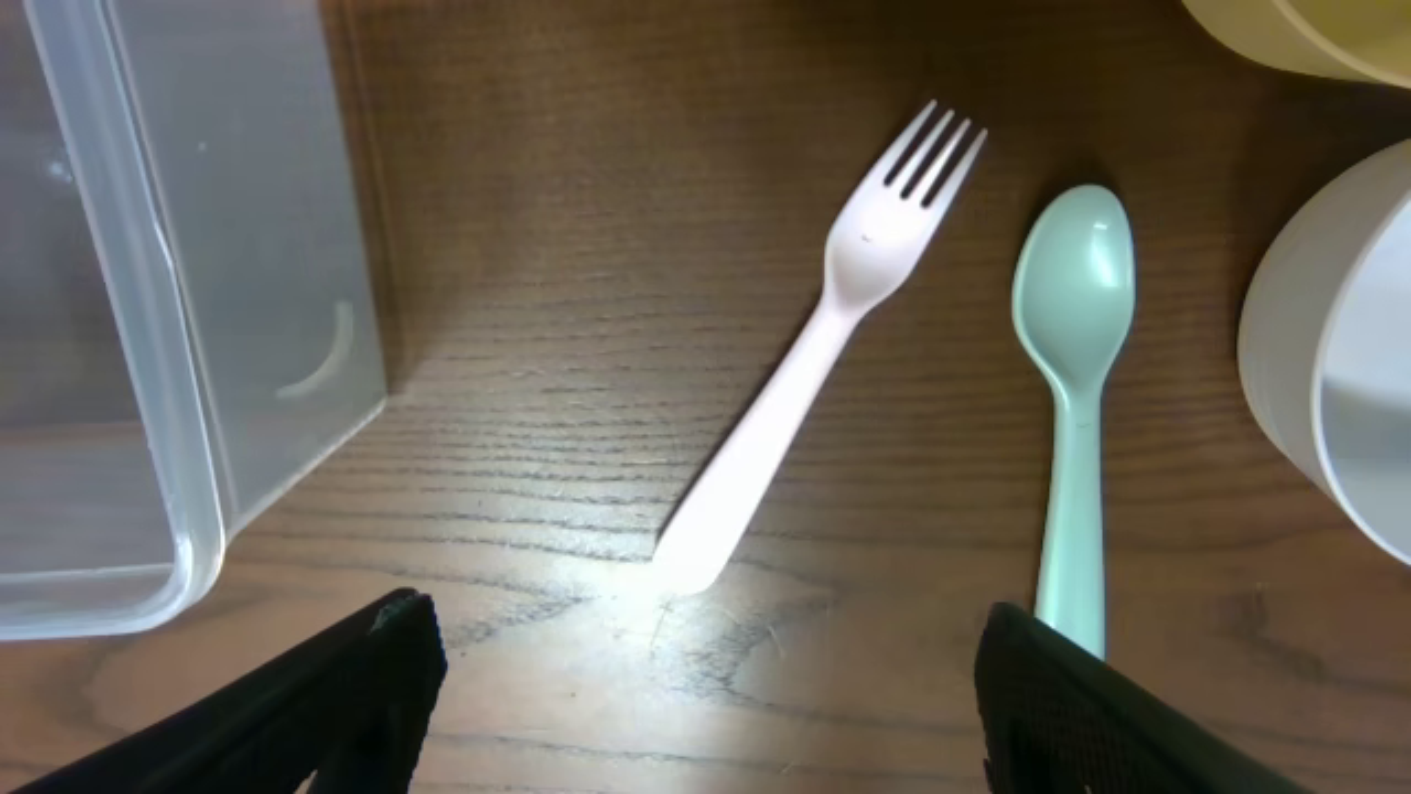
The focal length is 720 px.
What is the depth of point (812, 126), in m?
0.196
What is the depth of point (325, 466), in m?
0.229
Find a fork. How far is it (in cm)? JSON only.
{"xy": [894, 210], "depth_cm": 19.7}
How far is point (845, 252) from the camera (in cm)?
20.0
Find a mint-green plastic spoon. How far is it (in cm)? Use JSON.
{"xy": [1074, 276], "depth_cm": 19.4}
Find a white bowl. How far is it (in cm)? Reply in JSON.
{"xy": [1326, 323], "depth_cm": 16.1}
